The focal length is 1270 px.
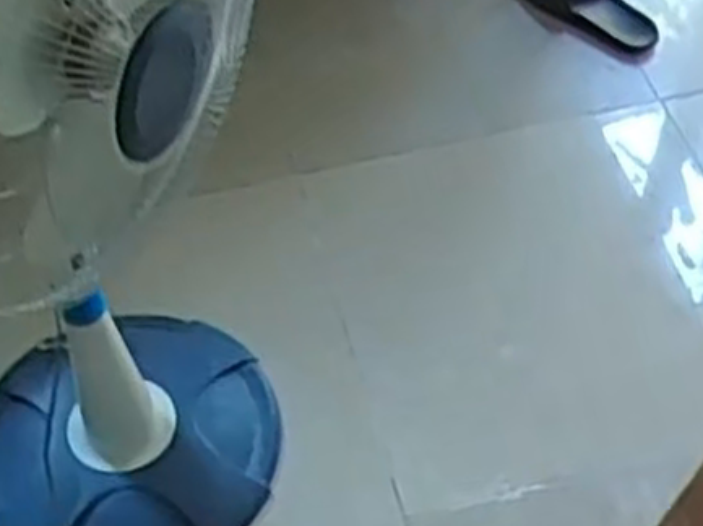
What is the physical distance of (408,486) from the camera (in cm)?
166.7

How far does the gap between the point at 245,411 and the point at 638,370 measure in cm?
58.3

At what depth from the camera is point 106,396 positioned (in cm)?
154.5

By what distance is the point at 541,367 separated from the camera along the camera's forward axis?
1.801 meters

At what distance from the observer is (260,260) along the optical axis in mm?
1824

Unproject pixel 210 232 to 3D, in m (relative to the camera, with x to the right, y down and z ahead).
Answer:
(-0.200, -0.043, 1.806)

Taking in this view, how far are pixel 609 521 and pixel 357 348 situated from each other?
42.9cm

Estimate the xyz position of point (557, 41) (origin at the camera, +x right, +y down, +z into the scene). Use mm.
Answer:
(353, -379, 2158)

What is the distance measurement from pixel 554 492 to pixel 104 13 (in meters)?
0.922

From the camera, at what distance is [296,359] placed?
5.792 feet

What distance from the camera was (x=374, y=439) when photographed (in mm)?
1695

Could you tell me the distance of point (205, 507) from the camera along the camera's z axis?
1624 mm

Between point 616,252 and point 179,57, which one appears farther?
point 616,252

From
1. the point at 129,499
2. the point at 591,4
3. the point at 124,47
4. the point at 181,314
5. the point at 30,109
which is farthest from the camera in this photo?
the point at 591,4

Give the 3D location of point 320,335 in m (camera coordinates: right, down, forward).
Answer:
(-0.043, 0.103, 1.804)

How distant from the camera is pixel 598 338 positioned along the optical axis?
1.833m

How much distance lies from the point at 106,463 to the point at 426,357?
1.525 ft

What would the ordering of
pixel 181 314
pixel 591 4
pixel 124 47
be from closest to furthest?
pixel 124 47, pixel 181 314, pixel 591 4

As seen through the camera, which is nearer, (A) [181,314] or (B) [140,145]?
(B) [140,145]

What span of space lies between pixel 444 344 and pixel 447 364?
2.9 centimetres

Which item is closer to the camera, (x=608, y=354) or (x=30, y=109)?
(x=30, y=109)

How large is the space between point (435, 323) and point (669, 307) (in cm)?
36.1

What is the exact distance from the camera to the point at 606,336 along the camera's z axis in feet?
6.024
